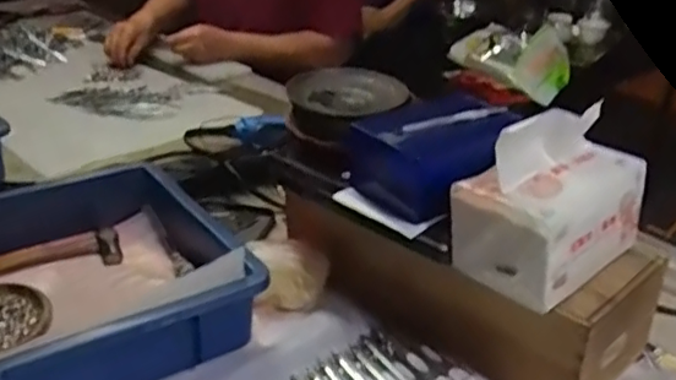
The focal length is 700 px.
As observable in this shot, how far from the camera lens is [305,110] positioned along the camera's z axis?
67.6 cm

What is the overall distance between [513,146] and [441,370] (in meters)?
0.197

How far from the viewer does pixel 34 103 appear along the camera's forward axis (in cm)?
122.1

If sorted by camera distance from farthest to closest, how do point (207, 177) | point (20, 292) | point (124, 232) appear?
point (207, 177), point (124, 232), point (20, 292)

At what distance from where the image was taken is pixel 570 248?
0.502m

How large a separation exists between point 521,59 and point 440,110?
119.0 cm

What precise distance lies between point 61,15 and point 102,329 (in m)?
1.431

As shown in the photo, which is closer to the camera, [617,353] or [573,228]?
[573,228]

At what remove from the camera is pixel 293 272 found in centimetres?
66.9

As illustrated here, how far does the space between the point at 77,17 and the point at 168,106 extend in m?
0.724

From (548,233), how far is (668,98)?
1998mm

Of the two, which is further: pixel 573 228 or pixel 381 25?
pixel 381 25

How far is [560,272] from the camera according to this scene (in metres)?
0.500

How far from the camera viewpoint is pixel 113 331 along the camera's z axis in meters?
0.518

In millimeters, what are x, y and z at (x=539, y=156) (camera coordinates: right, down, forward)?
(151, -25, 522)

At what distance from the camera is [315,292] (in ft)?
2.221

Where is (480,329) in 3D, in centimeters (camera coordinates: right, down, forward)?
(12.5, 12.2, 61.2)

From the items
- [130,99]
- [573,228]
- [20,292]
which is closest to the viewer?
[573,228]

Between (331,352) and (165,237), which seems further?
(165,237)

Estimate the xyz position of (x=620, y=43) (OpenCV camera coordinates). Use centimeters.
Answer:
(74.9, -38.8, 185.2)

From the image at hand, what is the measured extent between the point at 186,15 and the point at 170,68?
0.388ft

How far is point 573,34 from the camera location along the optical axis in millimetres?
1957

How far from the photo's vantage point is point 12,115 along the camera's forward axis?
1172mm
